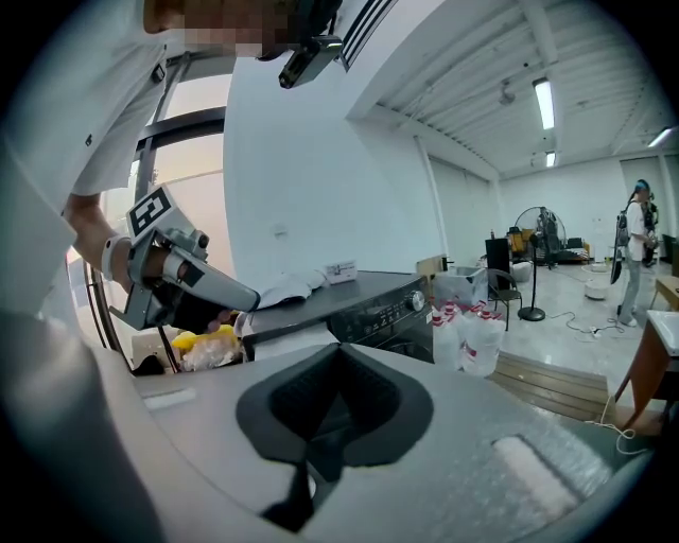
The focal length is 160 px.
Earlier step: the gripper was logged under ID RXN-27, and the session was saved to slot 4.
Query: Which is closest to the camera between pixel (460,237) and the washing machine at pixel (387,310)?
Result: washing machine at pixel (387,310)
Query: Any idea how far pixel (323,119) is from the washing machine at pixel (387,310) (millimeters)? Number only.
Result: 1735
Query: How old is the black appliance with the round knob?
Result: The photo doesn't show how old the appliance is, so I can't tell.
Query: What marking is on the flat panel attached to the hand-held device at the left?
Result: It has a black-and-white square pattern, like a fiducial tag.
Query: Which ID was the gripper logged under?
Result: The gripper was logged under ID RXN-27.
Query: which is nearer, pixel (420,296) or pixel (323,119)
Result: pixel (420,296)
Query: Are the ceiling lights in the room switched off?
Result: No, they are on.
